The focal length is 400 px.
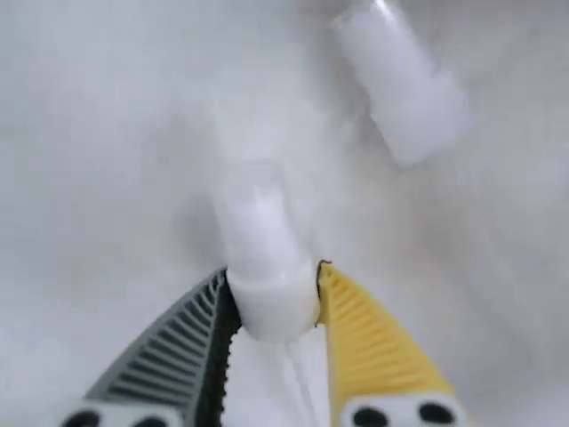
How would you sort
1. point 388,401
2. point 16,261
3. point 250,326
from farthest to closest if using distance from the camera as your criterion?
point 16,261, point 250,326, point 388,401

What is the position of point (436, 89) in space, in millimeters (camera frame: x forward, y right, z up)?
(99, 37, 31)

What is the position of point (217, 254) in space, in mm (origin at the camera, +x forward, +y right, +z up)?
(136, -23, -14)

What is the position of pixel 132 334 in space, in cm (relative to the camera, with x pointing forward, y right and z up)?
(14.5, -5.5, -4.3)

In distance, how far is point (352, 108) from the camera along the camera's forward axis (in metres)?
0.122

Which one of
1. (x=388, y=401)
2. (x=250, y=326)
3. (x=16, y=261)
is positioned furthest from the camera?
(x=16, y=261)

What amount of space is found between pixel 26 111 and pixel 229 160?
63 mm

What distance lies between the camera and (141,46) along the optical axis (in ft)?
0.381

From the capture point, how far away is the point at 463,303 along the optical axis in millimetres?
141

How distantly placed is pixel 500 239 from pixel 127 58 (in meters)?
0.130

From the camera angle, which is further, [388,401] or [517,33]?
[517,33]

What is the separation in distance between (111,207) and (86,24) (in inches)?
2.14

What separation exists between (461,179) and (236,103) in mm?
75

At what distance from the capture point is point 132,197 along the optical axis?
0.426 ft

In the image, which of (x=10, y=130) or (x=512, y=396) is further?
(x=512, y=396)

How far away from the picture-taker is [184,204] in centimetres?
13.1

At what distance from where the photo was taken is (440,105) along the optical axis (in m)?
0.099

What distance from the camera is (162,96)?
0.121 metres

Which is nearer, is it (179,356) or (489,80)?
(179,356)

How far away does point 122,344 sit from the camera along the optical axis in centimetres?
14.6

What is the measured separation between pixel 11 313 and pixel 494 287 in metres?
0.170

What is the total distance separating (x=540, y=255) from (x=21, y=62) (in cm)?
17.4

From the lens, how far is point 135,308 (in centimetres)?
14.1
